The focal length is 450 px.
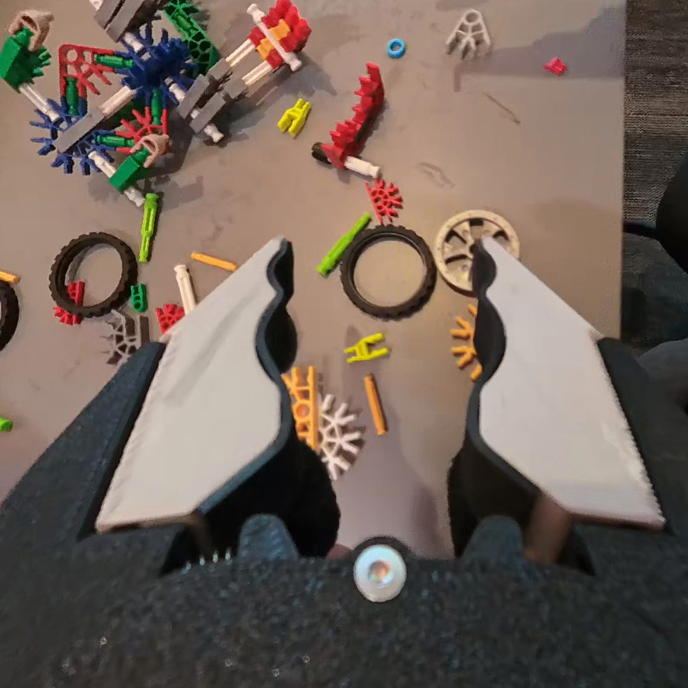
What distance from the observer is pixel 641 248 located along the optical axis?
3.406 ft

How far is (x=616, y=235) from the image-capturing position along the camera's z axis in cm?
18.4

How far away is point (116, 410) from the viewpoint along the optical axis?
0.271ft

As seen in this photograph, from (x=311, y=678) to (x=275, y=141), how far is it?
0.767ft

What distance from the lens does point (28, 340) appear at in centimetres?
25.7

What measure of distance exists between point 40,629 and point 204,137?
239mm

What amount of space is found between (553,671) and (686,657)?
1.4 cm

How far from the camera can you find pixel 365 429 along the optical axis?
0.207 metres

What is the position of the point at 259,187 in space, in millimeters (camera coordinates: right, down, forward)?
(-43, -84, 231)

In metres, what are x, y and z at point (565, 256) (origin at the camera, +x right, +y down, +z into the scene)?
(0.101, -0.041, 0.189)

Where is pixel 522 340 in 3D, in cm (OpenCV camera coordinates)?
(3.7, -0.1, 8.9)

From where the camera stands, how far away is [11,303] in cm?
25.7

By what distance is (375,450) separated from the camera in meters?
0.205

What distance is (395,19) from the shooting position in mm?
220

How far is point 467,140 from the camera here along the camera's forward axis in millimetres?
205
